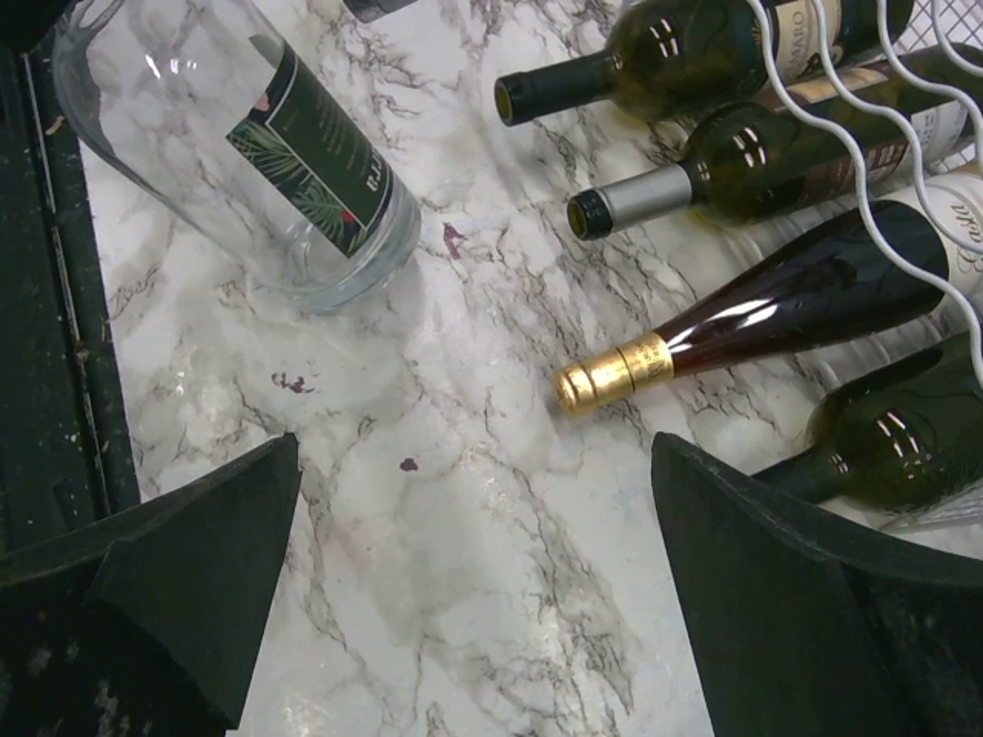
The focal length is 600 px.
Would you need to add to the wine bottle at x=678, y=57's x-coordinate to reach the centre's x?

No

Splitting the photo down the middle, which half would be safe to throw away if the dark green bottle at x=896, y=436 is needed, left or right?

Left

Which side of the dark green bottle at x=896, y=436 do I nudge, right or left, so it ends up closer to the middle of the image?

Right

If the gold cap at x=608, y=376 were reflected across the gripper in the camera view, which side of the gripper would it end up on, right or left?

Left

